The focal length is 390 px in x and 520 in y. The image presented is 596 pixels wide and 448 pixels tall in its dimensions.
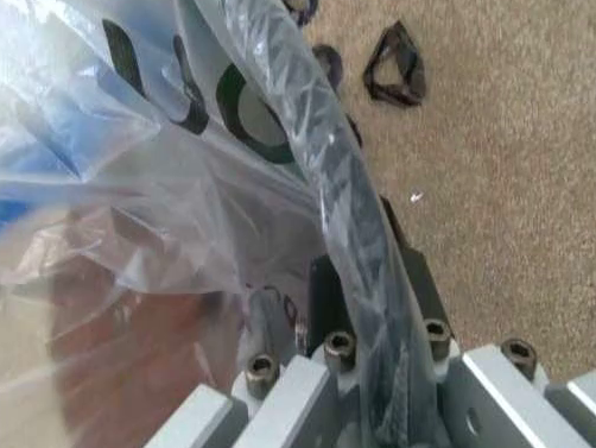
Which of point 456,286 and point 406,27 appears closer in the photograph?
point 456,286

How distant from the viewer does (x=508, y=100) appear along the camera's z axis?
317 mm

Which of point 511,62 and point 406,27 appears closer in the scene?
point 511,62

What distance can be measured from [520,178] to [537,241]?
0.041 meters

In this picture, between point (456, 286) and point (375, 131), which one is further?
point (375, 131)

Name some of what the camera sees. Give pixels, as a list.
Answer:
- crinkled bag (83,166)

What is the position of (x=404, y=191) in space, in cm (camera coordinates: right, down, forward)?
(9.9, -2.2, 35.5)

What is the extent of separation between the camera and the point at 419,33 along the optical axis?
14.25 inches

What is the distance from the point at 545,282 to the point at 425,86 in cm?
16.4

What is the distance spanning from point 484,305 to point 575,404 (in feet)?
0.860

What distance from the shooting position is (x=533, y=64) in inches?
12.19

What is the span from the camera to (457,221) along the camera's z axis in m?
0.328

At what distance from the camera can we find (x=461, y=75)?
33.9 cm

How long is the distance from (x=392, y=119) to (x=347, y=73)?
6.4 cm

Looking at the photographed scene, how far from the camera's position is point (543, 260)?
0.292 metres

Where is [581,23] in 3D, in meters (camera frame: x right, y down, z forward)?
(0.226, -0.120, 0.295)

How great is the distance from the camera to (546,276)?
28.9 centimetres

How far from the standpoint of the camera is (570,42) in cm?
29.7
